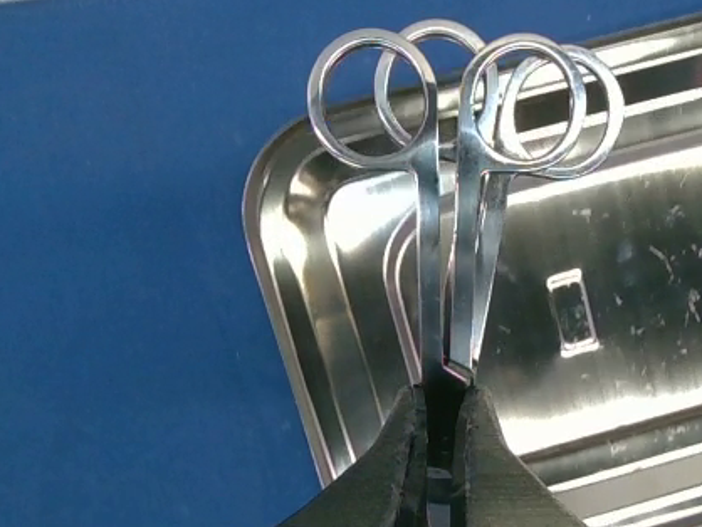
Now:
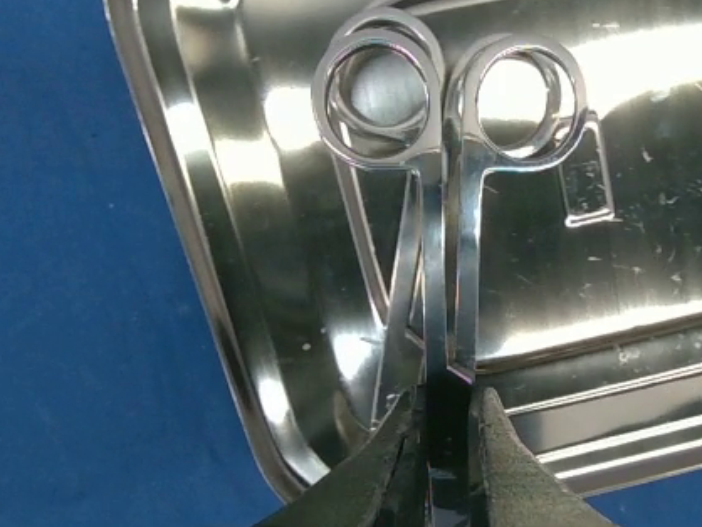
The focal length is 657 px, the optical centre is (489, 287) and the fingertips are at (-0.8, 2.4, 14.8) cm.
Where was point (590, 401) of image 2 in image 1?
[592, 486]
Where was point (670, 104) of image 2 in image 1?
[632, 263]
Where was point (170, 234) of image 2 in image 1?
[279, 371]
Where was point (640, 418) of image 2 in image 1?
[633, 498]
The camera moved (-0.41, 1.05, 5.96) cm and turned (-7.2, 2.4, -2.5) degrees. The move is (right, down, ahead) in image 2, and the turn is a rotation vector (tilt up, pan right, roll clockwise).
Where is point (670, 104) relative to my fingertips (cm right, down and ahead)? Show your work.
Match in image 1: (632, 263)
Lens distortion: small
Corrected for the turn = (632, 263) rotated by (7.2, -2.4, 2.5) degrees = (608, 186)
Shift in y = 186 - 104 = 82 px
Pixels from centre = 186 - 287 = -101 px
Depth = (focal length * move down - pixels from centre * move ahead) / shift = (657 * 1.05 - (-101) * 5.96) / 82 = (689.85 - (-601.96)) / 82 = 1291.81 / 82 = 15.8 cm
Right of the camera = (x - centre x) * depth / focal length = (670 - 489) * 15.8 / 657 = 4.4 cm
Down from the camera = (y - centre y) * depth / focal length = (104 - 287) * 15.8 / 657 = -4.4 cm
Offset = (right, down, depth) - fingertips = (4.4, -4.4, 15.8) - (-0.8, 2.4, 14.8) = (5.2, -6.8, 1.0) cm
Between the fingers? no
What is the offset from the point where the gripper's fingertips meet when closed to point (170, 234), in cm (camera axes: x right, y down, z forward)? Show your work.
Match in image 1: (279, 371)
Lens distortion: small
Corrected for the turn = (279, 371) rotated by (7.2, -2.4, 2.5) degrees = (248, 279)
Shift in x = 248 - 170 = 78 px
Pixels from centre = 248 - 489 = -241 px
Depth = (focal length * move right - pixels from centre * move ahead) / shift = (657 * (-0.41) - (-241) * 5.96) / 78 = (-269.37 - (-1436.36)) / 78 = 1166.99 / 78 = 15.0 cm
Right of the camera = (x - centre x) * depth / focal length = (170 - 489) * 15.0 / 657 = -7.3 cm
Down from the camera = (y - centre y) * depth / focal length = (234 - 287) * 15.0 / 657 = -1.2 cm
Offset = (right, down, depth) - fingertips = (-7.3, -1.2, 15.0) - (-0.8, 2.4, 14.8) = (-6.5, -3.6, 0.2) cm
Between the fingers? no
